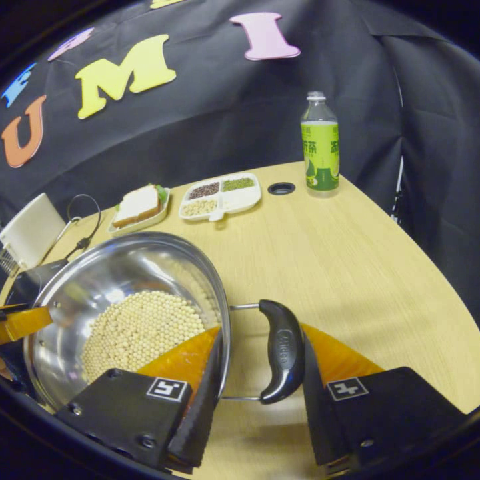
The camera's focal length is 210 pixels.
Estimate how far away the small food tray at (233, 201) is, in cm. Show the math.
Physical size ~ 16.9 cm
Edge pixels: (179, 208), (260, 187)
Apparent size = sqrt((260 - 179)**2 + (208 - 187)**2) = 84 px
Distance = focal length * physical size / apparent size = 210 * 16.9 / 84 = 42.2 cm
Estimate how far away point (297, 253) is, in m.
0.27
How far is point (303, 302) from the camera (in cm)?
21.1
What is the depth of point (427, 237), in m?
0.59
